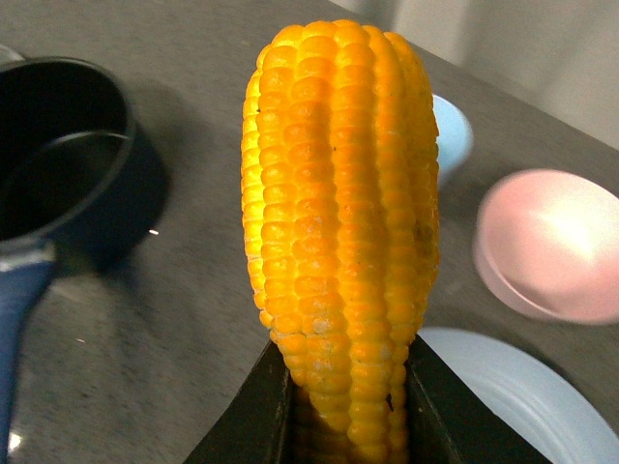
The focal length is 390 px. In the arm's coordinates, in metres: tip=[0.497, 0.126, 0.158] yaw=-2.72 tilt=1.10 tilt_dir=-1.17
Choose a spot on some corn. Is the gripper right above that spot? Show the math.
Corn: pixel (338, 221)
Spot straight below the gripper: (339, 322)
Offset right in the picture ≈ -0.005 m
Offset up in the picture ≈ 0.007 m
Picture right, in the arm's axes = (cos(yaw), sin(yaw)) = (cos(-2.72), sin(-2.72)) = (-0.912, -0.409)
Picture up, in the arm's axes = (-sin(yaw), cos(yaw)) = (0.409, -0.912)
Move = offset right × picture right + offset up × picture up = -0.005 × (-0.912, -0.409) + 0.007 × (0.409, -0.912) = (0.007, -0.004) m
New position = tip + move = (0.497, 0.126) + (0.007, -0.004) = (0.504, 0.122) m
Distance to move = √(0.007² + (-0.004)²) = 0.008 m
Lined up (within 0.02 m)? 0.008 < 0.02, so yes
